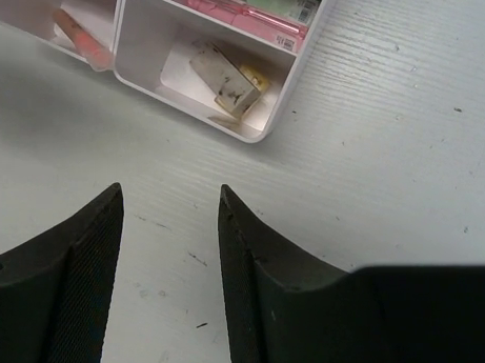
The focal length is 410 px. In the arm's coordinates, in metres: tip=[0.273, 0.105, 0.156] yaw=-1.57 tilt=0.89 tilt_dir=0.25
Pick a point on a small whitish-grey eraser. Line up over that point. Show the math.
Small whitish-grey eraser: at (237, 94)
Going straight down, the gripper lands at: (238, 163)
Gap right in the image ≈ 0.005 m
Gap up in the image ≈ 0.046 m
Image right, in the arm's axes = (cos(yaw), sin(yaw)) = (cos(-1.57), sin(-1.57)) = (0.001, -1.000)
Image up, in the arm's axes = (-sin(yaw), cos(yaw)) = (1.000, 0.001)
Move = gap right × image right + gap up × image up = 0.005 × (0.001, -1.000) + 0.046 × (1.000, 0.001) = (0.046, -0.005) m
Target = tip + move = (0.273, 0.105) + (0.046, -0.005) = (0.319, 0.100) m
Length of the move = √(0.046² + (-0.005)²) = 0.046 m
Lined up already (within 0.02 m)? 0.046 ≥ 0.02, so no
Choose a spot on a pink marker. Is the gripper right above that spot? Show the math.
Pink marker: at (286, 35)
Going straight down, the gripper lands at: (238, 163)
Gap right in the image ≈ 0.033 m
Gap up in the image ≈ 0.082 m
Image right, in the arm's axes = (cos(yaw), sin(yaw)) = (cos(-1.57), sin(-1.57)) = (0.001, -1.000)
Image up, in the arm's axes = (-sin(yaw), cos(yaw)) = (1.000, 0.001)
Move = gap right × image right + gap up × image up = 0.033 × (0.001, -1.000) + 0.082 × (1.000, 0.001) = (0.082, -0.033) m
Target = tip + move = (0.273, 0.105) + (0.082, -0.033) = (0.355, 0.072) m
Length of the move = √(0.082² + (-0.033)²) = 0.088 m
Lined up (within 0.02 m)? 0.088 ≥ 0.02, so no
